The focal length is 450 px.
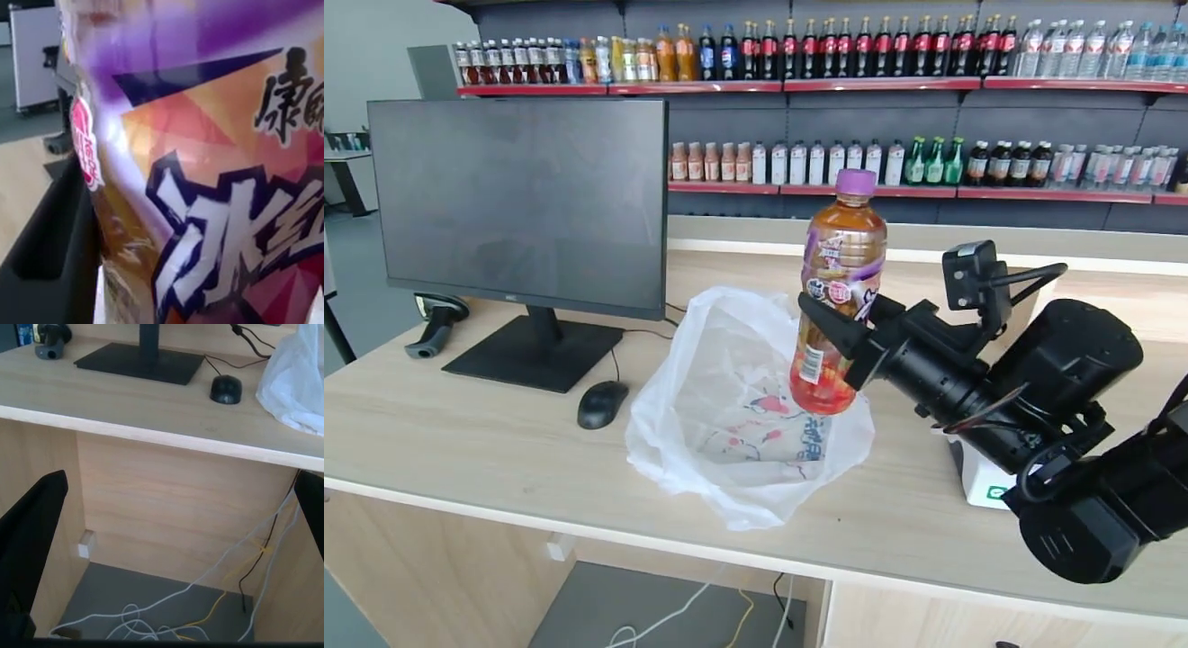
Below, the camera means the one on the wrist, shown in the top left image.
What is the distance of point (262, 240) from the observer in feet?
0.26

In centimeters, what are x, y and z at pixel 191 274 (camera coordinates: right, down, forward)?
(0.5, 2.0, 8.1)

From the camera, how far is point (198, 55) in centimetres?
6.4

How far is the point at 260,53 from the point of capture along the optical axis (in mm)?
63

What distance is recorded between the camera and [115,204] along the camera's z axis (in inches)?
3.26

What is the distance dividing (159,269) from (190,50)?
41 mm

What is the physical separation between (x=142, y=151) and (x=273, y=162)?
0.02 m

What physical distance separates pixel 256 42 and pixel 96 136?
0.03m

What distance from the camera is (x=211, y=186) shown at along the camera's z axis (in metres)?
0.07

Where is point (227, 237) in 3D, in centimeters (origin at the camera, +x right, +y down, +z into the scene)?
(1.1, 1.3, 7.7)

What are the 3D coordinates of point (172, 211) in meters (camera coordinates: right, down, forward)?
(0.002, 0.008, 0.076)

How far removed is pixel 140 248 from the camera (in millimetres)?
84

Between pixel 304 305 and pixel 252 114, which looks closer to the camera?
pixel 252 114

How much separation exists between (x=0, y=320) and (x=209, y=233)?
0.04 m

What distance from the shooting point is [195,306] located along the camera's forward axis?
84mm

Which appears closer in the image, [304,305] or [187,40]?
[187,40]

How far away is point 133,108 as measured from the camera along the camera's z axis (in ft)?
0.23

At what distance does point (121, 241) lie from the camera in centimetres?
8.7

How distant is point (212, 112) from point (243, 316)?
42mm

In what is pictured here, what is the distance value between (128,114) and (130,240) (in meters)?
0.03
